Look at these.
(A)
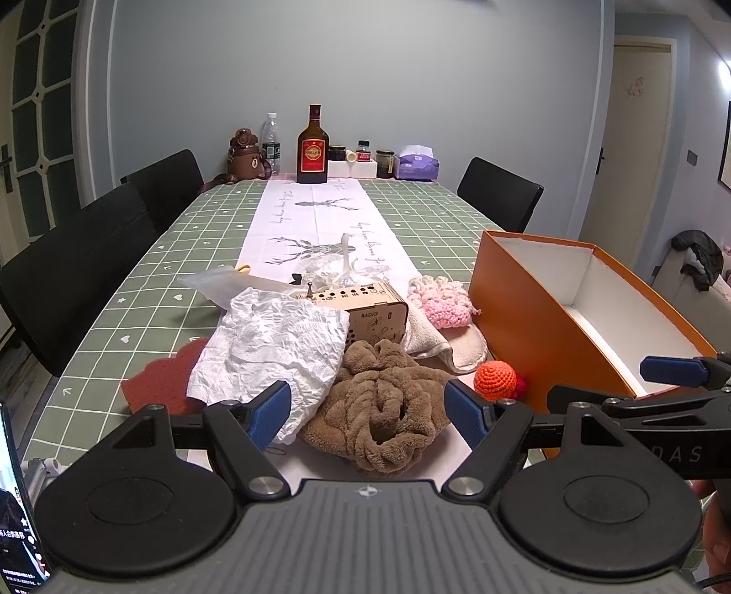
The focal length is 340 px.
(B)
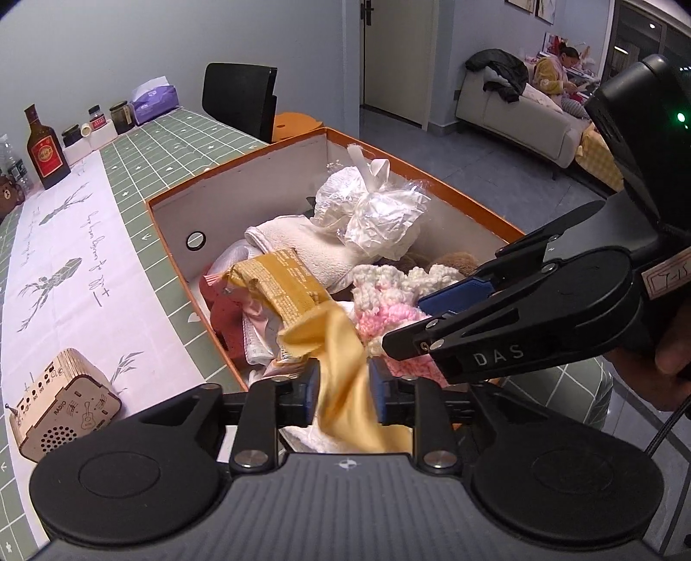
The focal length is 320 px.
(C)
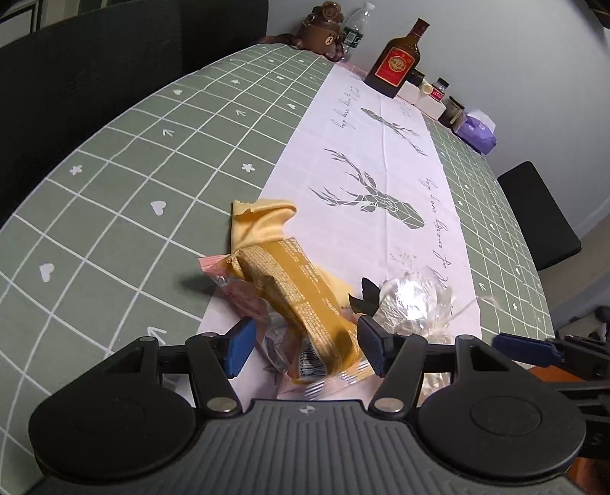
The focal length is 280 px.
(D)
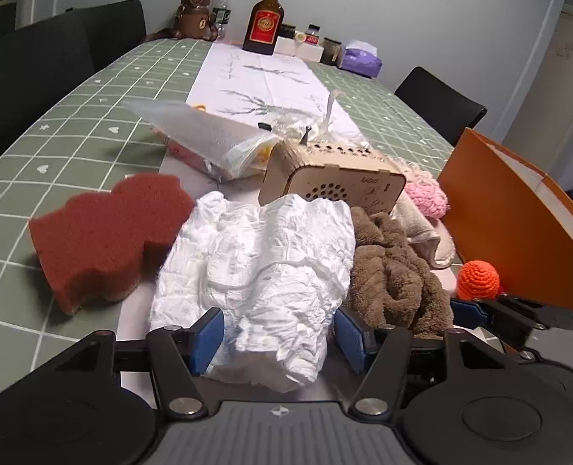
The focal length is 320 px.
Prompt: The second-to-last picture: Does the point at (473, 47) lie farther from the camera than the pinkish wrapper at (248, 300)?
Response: yep

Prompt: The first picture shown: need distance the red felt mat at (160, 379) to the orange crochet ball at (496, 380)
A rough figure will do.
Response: 31 centimeters

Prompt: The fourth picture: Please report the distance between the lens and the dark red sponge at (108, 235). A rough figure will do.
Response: 17 centimeters

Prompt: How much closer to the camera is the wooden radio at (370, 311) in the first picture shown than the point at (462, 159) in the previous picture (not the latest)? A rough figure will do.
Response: 32 centimeters

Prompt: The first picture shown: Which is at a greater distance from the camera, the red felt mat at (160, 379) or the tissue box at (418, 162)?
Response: the tissue box

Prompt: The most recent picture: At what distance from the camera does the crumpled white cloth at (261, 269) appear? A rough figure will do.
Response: 15 centimeters

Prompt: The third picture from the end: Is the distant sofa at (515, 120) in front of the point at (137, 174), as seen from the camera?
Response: nope

